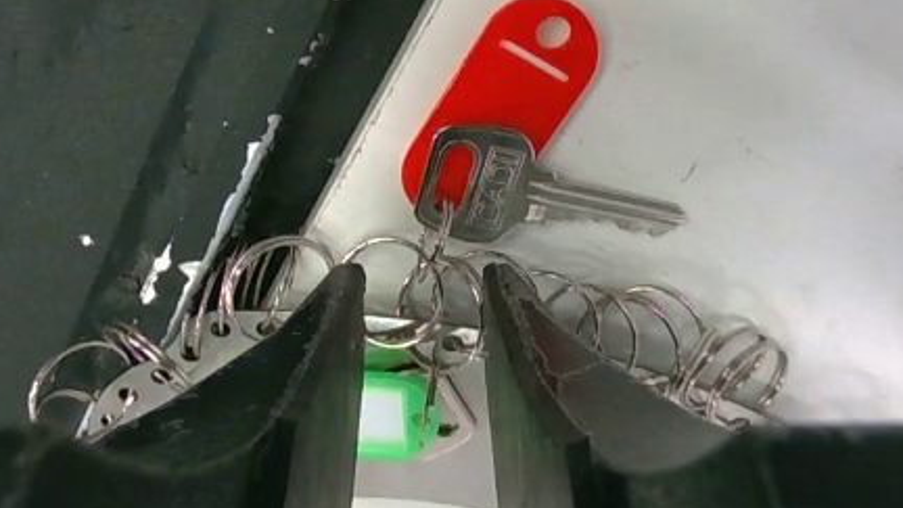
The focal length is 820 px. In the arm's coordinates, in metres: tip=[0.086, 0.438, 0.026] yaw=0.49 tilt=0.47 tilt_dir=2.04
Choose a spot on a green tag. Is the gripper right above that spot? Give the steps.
Green tag: at (389, 398)
Where the gripper would land: (424, 241)
Gap right in the image ≈ -0.008 m
Gap up in the image ≈ -0.034 m
Image right, in the arm's axes = (cos(yaw), sin(yaw)) = (cos(0.49), sin(0.49)) = (0.882, 0.471)
Image up, in the arm's axes = (-sin(yaw), cos(yaw)) = (-0.471, 0.882)
Move = gap right × image right + gap up × image up = -0.008 × (0.882, 0.471) + (-0.034) × (-0.471, 0.882) = (0.009, -0.034) m
New position = tip + move = (0.086, 0.438) + (0.009, -0.034) = (0.095, 0.404) m
Length of the move = √(0.009² + (-0.034)²) = 0.035 m
Lined up (within 0.02 m)? 0.035 ≥ 0.02, so no
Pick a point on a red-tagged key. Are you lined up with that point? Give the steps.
Red-tagged key: at (525, 74)
Where the gripper would land: (424, 241)
Gap right in the image ≈ 0.018 m
Gap up in the image ≈ 0.034 m
Image right, in the arm's axes = (cos(yaw), sin(yaw)) = (cos(0.49), sin(0.49)) = (0.882, 0.471)
Image up, in the arm's axes = (-sin(yaw), cos(yaw)) = (-0.471, 0.882)
Move = gap right × image right + gap up × image up = 0.018 × (0.882, 0.471) + 0.034 × (-0.471, 0.882) = (0.000, 0.038) m
New position = tip + move = (0.086, 0.438) + (0.000, 0.038) = (0.086, 0.476) m
Length of the move = √(0.000² + 0.038²) = 0.038 m
Lined up (within 0.02 m)? 0.038 ≥ 0.02, so no
